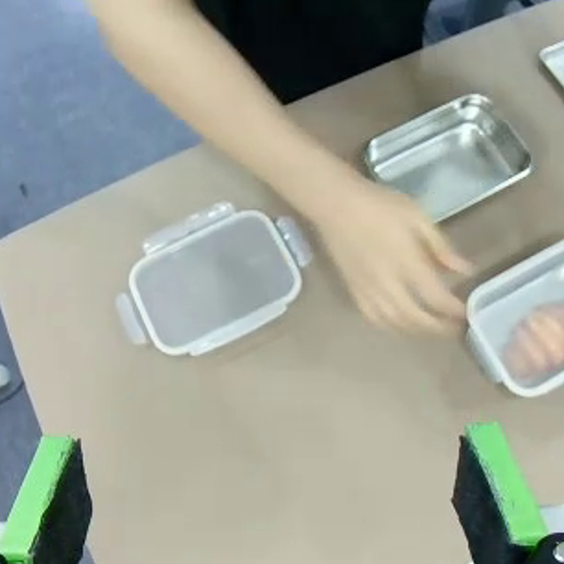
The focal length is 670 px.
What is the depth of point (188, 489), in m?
0.70
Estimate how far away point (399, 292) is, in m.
0.61
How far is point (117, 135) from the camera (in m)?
1.92
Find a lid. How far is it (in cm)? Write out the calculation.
Location: (218, 275)
Endpoints: (123, 322), (300, 234)
Apparent size = sqrt((300 - 123)^2 + (322 - 234)^2) = 198 px
Actual size ≈ 23.2 cm
Distance = focal length * actual size / apparent size = 670 * 23.2 / 198 = 78.5 cm
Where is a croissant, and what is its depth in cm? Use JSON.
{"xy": [550, 336], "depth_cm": 69.0}
